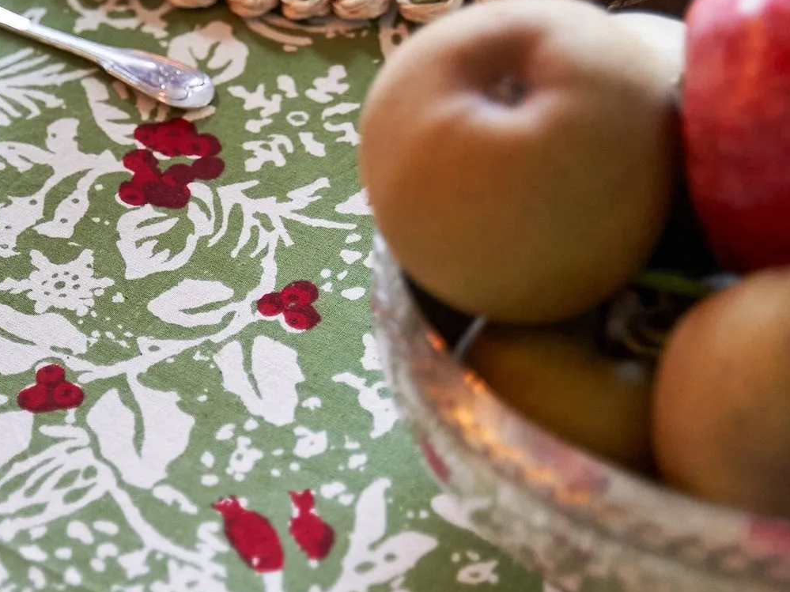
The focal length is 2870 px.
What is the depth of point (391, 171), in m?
0.580
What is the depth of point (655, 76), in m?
0.587
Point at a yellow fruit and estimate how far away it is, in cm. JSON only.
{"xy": [522, 156], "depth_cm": 57.0}
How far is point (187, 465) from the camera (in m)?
0.635
